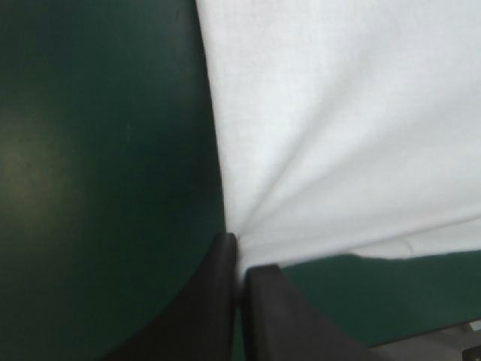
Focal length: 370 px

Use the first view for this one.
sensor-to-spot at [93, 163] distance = 20.1 centimetres.
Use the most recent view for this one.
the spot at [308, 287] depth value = 22.8 centimetres.
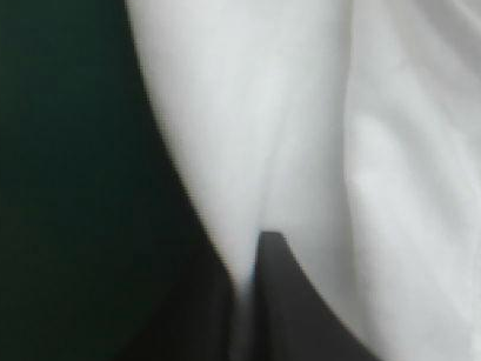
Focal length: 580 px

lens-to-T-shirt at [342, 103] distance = 12.3 centimetres.
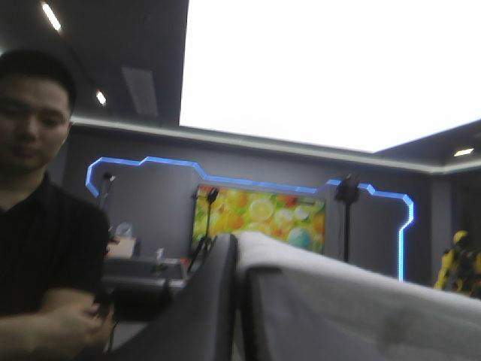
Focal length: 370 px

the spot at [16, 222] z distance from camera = 70.5 centimetres.
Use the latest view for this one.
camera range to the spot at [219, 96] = 325.1 centimetres.
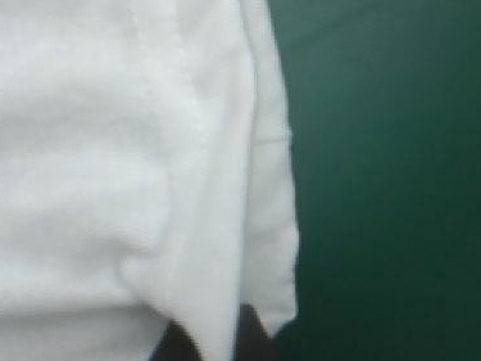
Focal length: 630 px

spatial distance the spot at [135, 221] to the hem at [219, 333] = 2.3 centimetres.
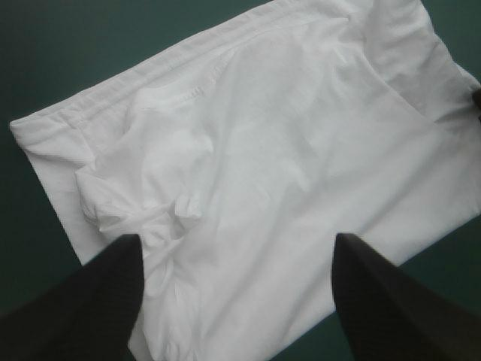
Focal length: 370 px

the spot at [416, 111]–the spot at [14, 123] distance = 40.9 centimetres.
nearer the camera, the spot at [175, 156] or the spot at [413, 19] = The spot at [175, 156].
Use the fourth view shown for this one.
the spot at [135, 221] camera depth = 10.4 centimetres.
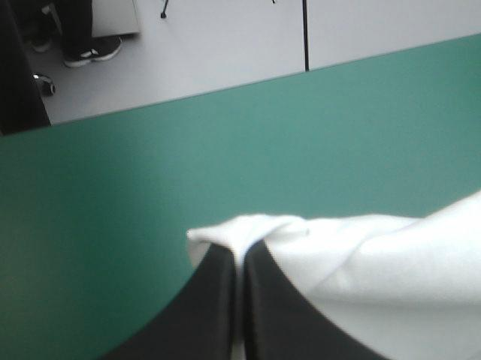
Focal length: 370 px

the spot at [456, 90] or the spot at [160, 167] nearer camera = The spot at [160, 167].
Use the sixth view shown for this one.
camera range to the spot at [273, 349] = 6.0 centimetres.
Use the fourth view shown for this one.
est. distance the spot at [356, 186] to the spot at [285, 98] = 2.1 centimetres.
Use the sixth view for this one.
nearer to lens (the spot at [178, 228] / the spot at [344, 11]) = The spot at [178, 228].
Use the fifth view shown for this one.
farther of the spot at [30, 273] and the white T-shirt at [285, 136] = The white T-shirt at [285, 136].
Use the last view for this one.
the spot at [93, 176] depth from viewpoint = 56.5 centimetres.
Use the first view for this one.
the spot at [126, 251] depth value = 21.0 centimetres.
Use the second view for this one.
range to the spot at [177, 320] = 8.6 centimetres.
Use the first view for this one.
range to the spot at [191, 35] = 19.6 centimetres.
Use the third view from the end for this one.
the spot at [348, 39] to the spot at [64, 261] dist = 6.1 centimetres.
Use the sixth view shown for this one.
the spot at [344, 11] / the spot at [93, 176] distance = 198.3 centimetres.
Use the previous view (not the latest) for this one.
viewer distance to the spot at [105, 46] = 37.2 centimetres.
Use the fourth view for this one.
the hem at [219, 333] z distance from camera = 10.2 centimetres.
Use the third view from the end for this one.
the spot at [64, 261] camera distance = 10.3 centimetres.
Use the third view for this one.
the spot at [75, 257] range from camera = 75.7 centimetres.
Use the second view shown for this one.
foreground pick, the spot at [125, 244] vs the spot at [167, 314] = The spot at [167, 314].
